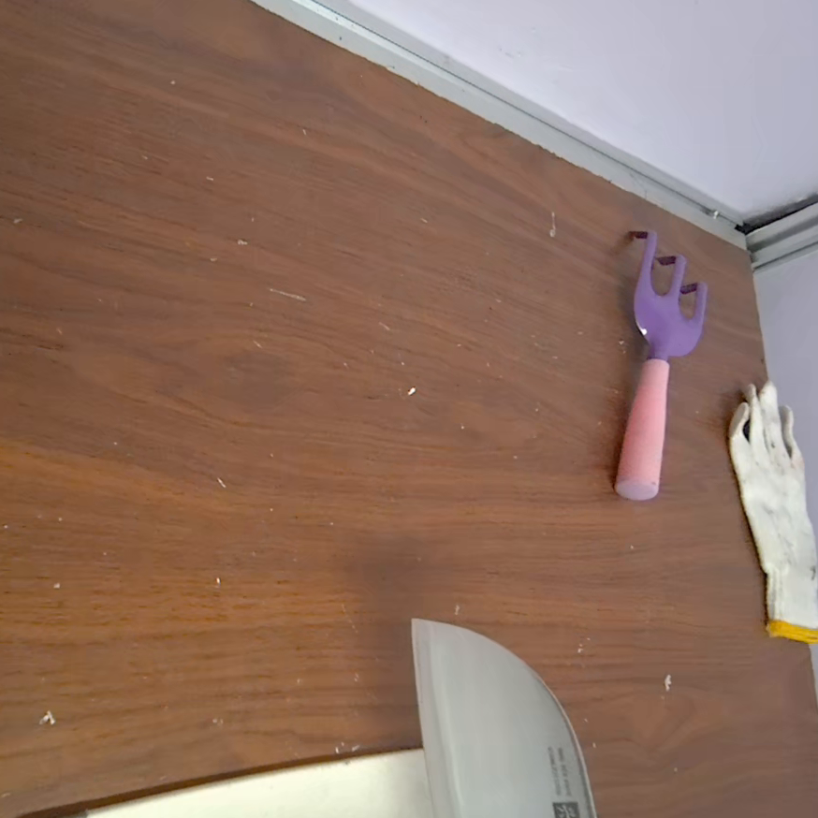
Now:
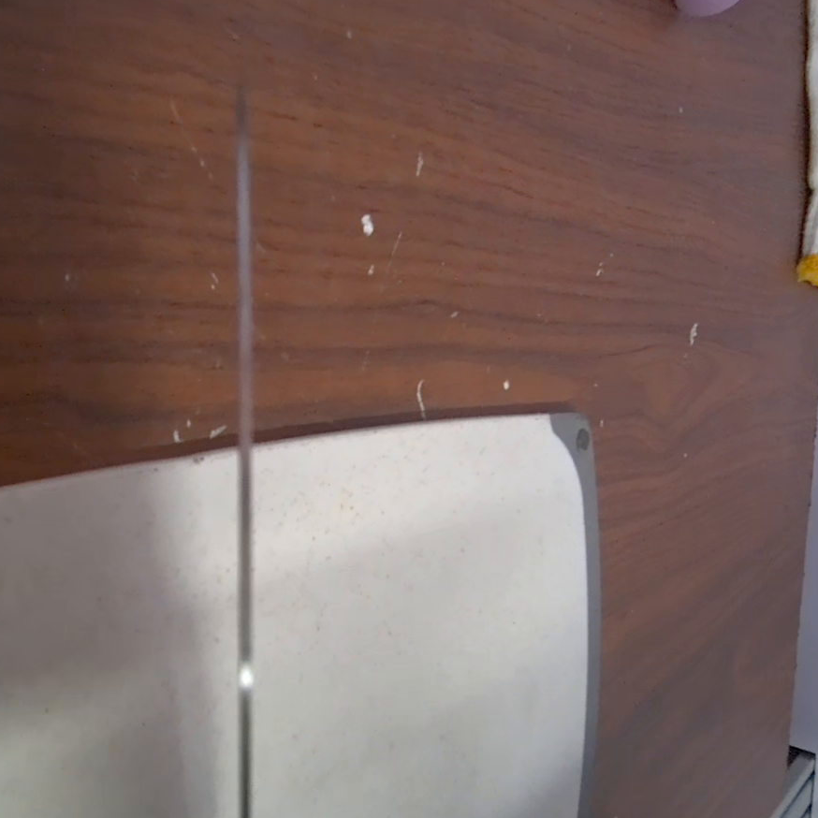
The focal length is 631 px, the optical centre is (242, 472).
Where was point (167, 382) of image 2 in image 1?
[340, 723]
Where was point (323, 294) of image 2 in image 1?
[410, 678]
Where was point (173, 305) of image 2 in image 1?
[344, 688]
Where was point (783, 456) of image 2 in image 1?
[789, 776]
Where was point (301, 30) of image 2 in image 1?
[399, 561]
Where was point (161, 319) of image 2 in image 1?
[339, 694]
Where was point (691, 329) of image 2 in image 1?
[665, 680]
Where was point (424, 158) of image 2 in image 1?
[461, 605]
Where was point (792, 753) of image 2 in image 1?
out of view
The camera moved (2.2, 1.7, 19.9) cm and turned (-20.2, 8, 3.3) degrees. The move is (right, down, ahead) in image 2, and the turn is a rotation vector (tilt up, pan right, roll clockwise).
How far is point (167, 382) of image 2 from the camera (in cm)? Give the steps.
Match in image 1: (340, 723)
Lens distortion: small, but non-square pixels can throw off triangulation
Depth ~ 13.7 cm
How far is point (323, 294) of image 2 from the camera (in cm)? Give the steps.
Match in image 1: (410, 678)
Lens distortion: small, but non-square pixels can throw off triangulation
Depth ~ 16.0 cm
